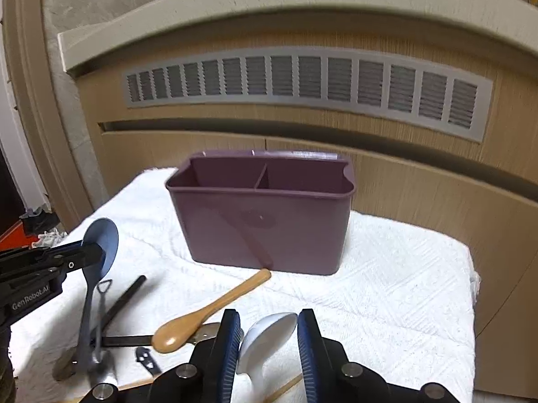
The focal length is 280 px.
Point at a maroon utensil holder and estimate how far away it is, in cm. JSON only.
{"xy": [248, 209], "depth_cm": 26.1}
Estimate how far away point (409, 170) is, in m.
0.314
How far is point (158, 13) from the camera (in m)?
0.284
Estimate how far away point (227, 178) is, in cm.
32.6
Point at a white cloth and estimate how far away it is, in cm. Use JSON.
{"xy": [400, 297], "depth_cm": 27.1}
